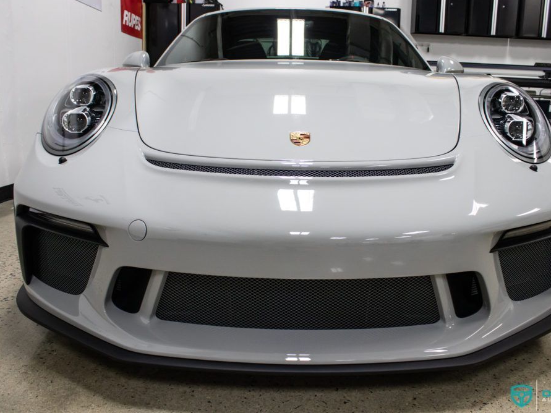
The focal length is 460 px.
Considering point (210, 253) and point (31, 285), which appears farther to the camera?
point (31, 285)

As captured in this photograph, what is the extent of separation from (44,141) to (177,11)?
5.33 meters

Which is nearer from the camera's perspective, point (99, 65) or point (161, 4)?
point (99, 65)

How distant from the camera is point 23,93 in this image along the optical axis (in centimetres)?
305

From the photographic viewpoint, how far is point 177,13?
5.80 m

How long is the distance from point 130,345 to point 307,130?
57cm

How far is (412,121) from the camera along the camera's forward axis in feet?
3.36

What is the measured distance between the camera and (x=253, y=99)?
42.0 inches

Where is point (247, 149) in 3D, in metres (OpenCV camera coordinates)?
(-0.06, -0.12, 0.95)

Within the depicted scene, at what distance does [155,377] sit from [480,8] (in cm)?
705

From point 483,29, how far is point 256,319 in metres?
6.97

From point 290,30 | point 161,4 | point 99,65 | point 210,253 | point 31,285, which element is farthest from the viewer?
point 161,4

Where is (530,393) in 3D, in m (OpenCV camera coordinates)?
(0.56, 0.41, 0.98)

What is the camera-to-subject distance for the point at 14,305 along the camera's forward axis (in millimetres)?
1400

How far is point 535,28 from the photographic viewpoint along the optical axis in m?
6.58

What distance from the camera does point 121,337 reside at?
35.6 inches

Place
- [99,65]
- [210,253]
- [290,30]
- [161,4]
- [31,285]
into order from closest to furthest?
[210,253], [31,285], [290,30], [99,65], [161,4]

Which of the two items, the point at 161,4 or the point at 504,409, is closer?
the point at 504,409

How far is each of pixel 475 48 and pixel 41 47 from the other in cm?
613

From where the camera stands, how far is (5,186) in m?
2.83

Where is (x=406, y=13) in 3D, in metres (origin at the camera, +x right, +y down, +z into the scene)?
(1.97, -2.91, 6.81)

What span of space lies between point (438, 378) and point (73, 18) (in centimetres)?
396

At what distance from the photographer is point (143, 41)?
19.6 ft
